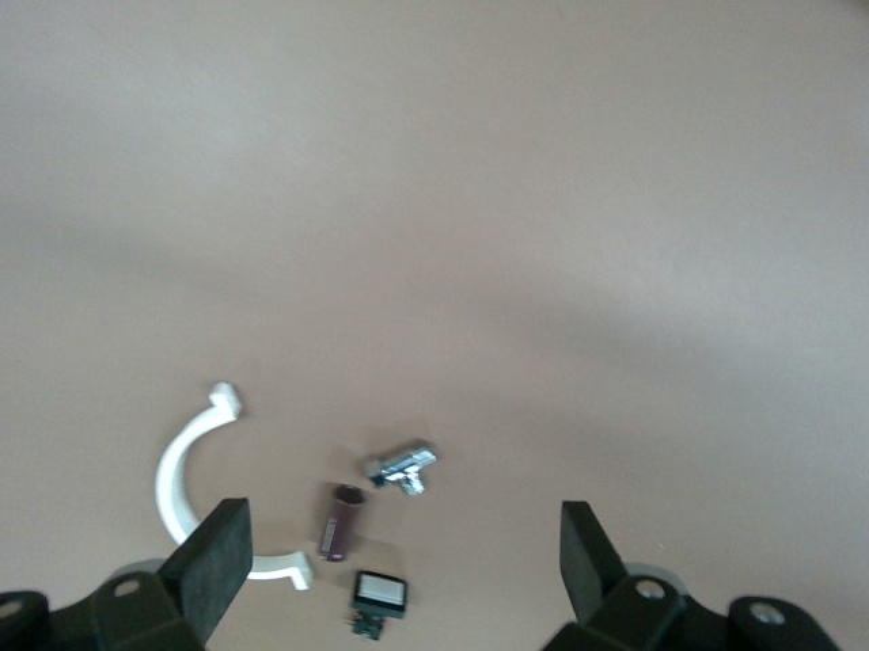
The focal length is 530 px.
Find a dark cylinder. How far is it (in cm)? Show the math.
Position in the image: (342, 522)
Edge pixels: (332, 560), (352, 485)
Apparent span = √((352 - 332)² + (560 - 485)²) = 78 px
Actual span ≈ 6.6 cm
Distance from the camera = focal length × actual span / apparent span = 530 × 6.6 / 78 = 44.8 cm
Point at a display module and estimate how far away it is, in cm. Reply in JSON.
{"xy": [380, 594], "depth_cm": 47.6}
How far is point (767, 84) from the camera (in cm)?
42.1
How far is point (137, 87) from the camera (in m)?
0.395
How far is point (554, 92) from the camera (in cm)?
41.3
